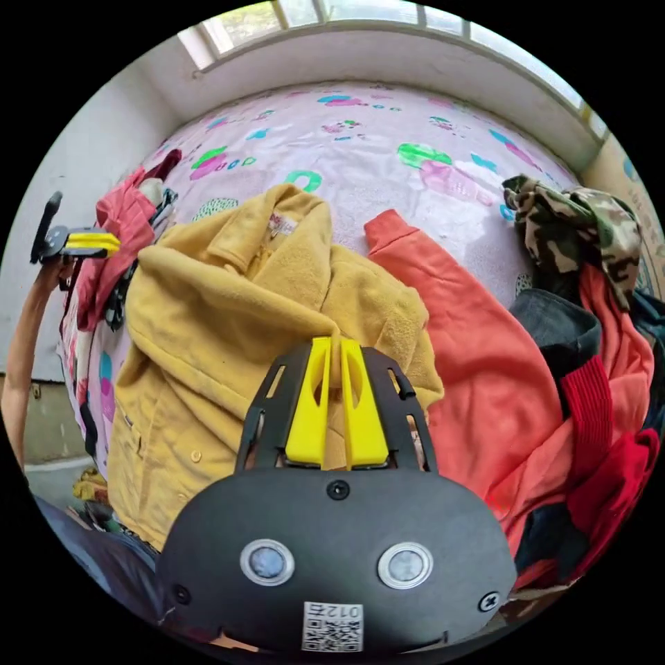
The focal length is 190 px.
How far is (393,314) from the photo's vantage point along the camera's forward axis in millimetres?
215

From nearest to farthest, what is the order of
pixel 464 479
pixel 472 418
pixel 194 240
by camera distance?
pixel 464 479, pixel 472 418, pixel 194 240

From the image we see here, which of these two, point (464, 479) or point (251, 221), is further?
point (251, 221)

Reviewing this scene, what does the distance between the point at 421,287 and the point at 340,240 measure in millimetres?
159

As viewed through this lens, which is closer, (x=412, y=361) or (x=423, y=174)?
(x=412, y=361)

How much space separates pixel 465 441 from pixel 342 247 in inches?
12.35

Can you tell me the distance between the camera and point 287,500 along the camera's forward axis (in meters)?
0.041

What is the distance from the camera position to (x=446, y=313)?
250 mm

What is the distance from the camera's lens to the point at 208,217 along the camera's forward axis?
10.97 inches

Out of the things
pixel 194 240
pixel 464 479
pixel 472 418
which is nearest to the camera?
pixel 464 479

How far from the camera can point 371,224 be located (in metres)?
0.290

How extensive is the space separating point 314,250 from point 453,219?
301 millimetres

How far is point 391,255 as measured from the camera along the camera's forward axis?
0.265 meters

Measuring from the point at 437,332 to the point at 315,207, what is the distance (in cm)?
27.1

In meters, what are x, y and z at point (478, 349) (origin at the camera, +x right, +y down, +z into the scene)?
(0.190, 0.016, 0.209)

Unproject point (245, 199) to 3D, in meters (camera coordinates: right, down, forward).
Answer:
(-0.205, -0.325, 0.367)

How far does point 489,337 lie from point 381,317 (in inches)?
5.99

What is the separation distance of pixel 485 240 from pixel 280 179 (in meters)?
0.474

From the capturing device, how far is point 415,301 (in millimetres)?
215

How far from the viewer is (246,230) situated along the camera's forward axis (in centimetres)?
27.7

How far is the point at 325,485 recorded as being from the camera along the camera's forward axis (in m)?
0.045

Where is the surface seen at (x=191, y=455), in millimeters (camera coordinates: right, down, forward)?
(-240, 202, 242)

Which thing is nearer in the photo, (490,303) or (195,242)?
(490,303)
